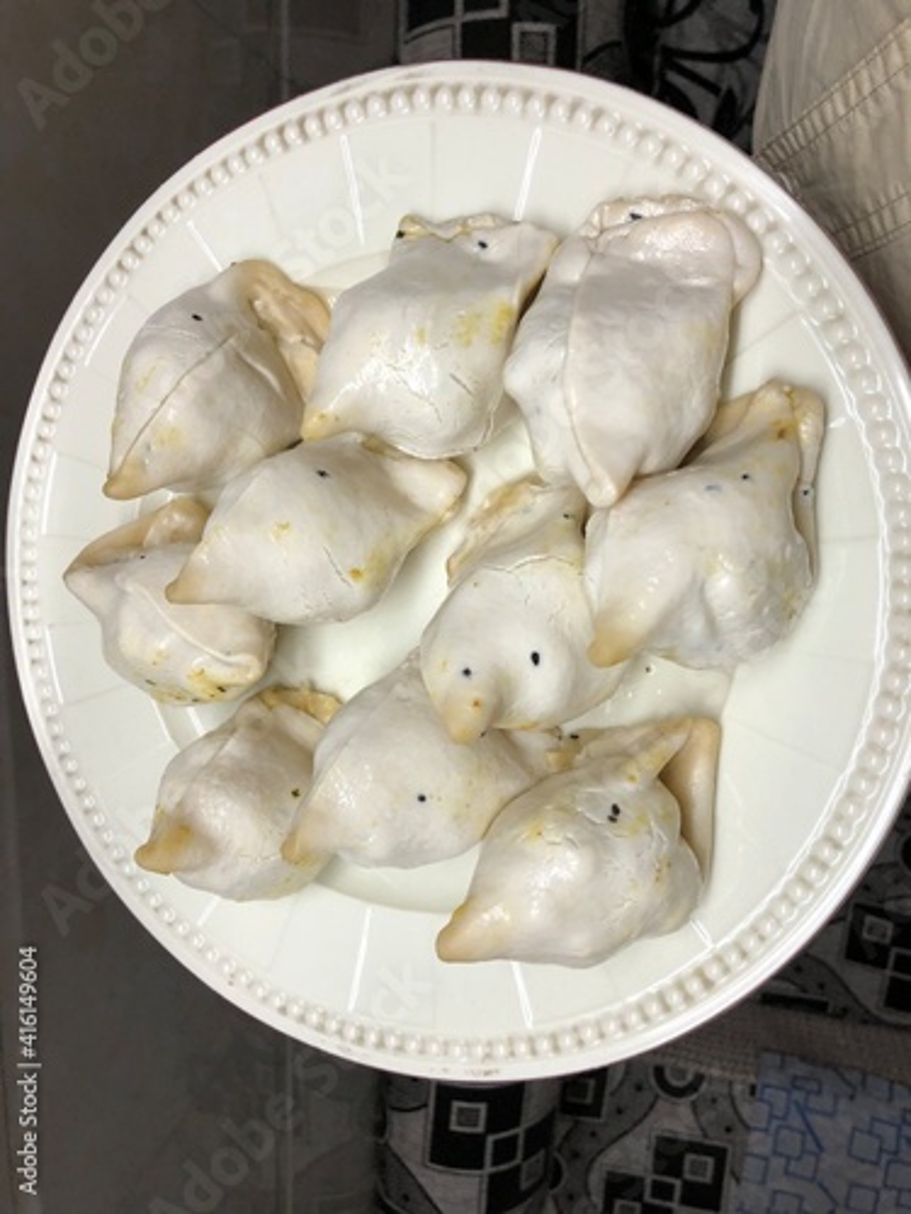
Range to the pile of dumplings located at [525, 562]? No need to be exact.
Approx. 21 inches

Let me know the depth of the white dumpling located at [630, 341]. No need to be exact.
Approx. 20 inches

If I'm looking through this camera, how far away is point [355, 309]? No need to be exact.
Approx. 21 inches

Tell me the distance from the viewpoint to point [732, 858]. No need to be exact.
Approx. 22 inches

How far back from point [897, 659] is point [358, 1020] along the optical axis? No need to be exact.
Approx. 3 inches

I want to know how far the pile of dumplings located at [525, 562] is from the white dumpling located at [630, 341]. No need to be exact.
Approx. 3 inches

